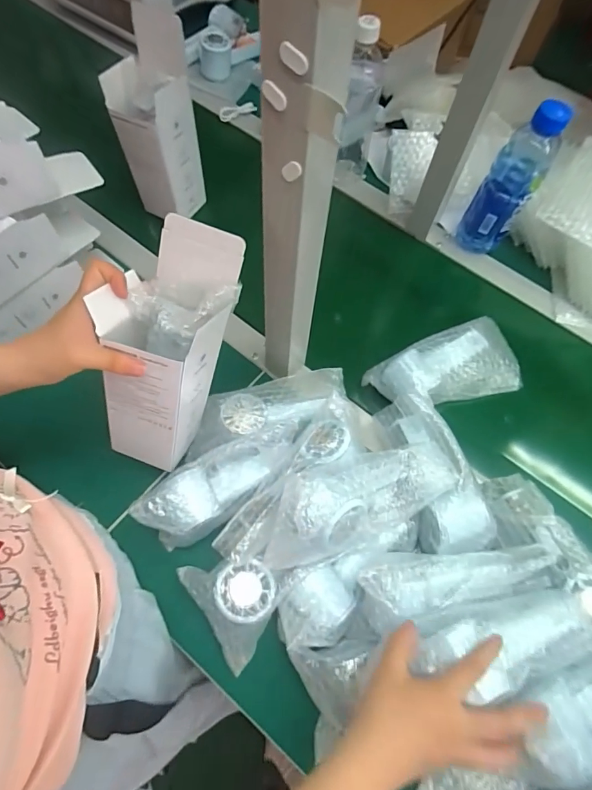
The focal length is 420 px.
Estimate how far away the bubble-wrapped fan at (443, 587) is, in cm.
41.4
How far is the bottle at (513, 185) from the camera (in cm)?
60.3
